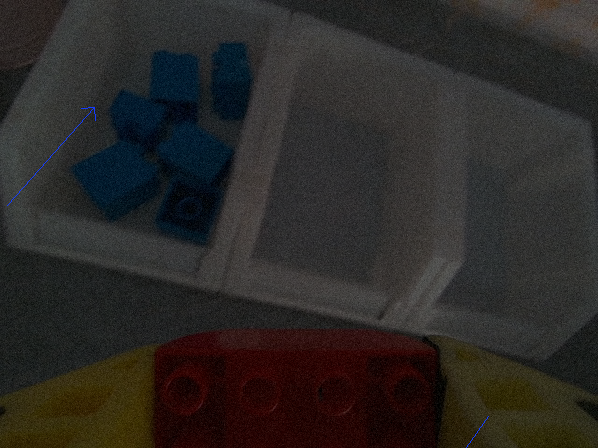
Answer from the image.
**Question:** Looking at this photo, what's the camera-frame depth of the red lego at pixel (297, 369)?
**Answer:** ~8.0 cm

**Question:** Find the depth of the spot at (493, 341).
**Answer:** ~25.6 cm

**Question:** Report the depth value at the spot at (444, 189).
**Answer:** ~22.6 cm

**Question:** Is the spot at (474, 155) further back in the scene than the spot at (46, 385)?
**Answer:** yes

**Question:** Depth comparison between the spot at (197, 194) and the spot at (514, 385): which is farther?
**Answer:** the spot at (197, 194)

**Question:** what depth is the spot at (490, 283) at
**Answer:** ~30.9 cm

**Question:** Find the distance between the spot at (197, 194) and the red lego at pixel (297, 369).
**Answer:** ~16.5 cm

